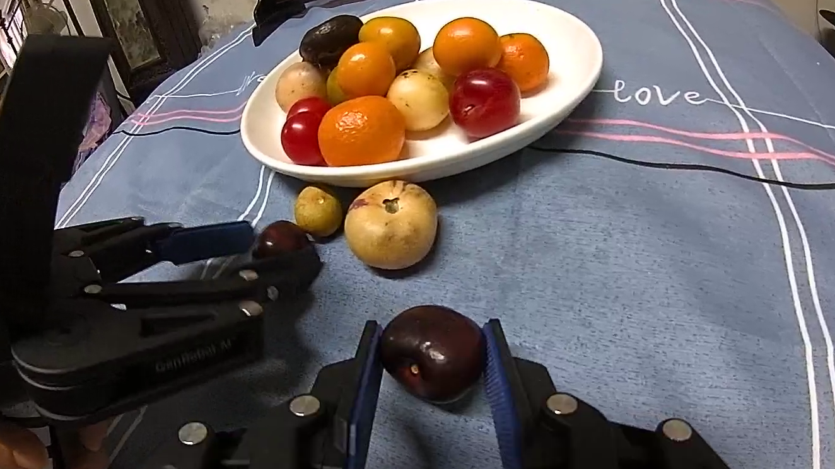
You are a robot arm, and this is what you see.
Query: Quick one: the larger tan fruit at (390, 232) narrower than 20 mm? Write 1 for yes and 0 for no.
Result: 0
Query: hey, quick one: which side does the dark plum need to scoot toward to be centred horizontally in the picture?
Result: right
